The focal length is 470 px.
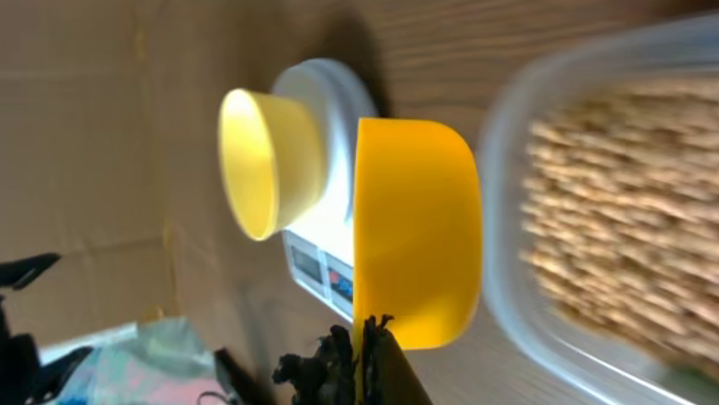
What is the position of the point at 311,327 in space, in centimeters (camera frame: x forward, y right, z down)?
(51.4, -5.3, 13.8)

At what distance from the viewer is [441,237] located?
0.379ft

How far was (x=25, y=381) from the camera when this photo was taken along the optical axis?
0.407 meters

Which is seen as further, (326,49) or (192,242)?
(192,242)

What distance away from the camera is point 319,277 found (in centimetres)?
43.9

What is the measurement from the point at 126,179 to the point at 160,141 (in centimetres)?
13.1

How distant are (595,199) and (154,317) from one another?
1157 millimetres

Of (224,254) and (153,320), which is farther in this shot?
(153,320)

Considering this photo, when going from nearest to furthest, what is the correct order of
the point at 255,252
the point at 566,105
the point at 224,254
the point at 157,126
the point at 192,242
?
the point at 566,105 < the point at 255,252 < the point at 224,254 < the point at 192,242 < the point at 157,126

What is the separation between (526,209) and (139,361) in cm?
118.4

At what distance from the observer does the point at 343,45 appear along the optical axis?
14.73 inches

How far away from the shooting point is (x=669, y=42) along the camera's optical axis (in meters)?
0.131

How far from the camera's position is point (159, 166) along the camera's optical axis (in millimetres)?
1050

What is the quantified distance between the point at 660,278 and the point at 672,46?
7.5 centimetres

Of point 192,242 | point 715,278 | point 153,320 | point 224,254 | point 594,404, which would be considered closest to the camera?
point 715,278

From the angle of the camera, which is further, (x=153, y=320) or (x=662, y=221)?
(x=153, y=320)

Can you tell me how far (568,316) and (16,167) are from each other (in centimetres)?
107.3

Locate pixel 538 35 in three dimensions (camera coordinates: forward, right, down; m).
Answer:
(0.235, 0.089, -0.083)

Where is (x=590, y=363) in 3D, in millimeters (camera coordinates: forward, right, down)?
(168, 82, 57)

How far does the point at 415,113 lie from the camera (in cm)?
31.8

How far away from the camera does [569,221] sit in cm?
17.8

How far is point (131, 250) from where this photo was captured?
1066 mm

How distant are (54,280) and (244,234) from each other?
0.621 m
